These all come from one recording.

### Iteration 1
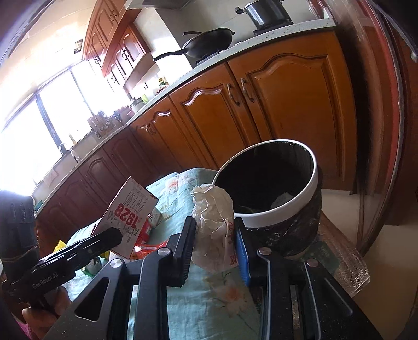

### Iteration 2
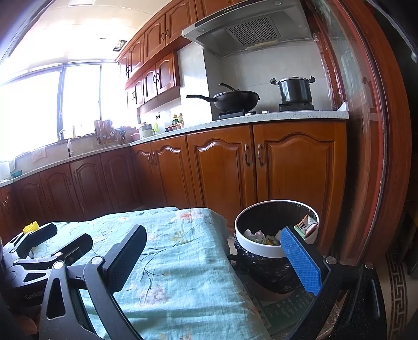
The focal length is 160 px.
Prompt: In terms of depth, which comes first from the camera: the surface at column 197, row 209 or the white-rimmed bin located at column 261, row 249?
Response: the white-rimmed bin located at column 261, row 249

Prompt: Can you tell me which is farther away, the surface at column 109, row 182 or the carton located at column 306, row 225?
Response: the surface at column 109, row 182

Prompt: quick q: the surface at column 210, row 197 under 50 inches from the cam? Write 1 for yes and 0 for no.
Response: 1

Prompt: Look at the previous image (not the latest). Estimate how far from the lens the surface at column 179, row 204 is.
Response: about 13.9 inches

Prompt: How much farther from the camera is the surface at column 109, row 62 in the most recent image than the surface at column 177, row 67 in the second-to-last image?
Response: 23.5 inches

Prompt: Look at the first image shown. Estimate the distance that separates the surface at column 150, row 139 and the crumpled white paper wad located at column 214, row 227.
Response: about 56.0 inches

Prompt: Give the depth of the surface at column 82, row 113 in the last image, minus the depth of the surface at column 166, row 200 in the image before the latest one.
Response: 41.9 inches

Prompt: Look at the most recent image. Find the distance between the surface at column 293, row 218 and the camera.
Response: about 15.7 inches

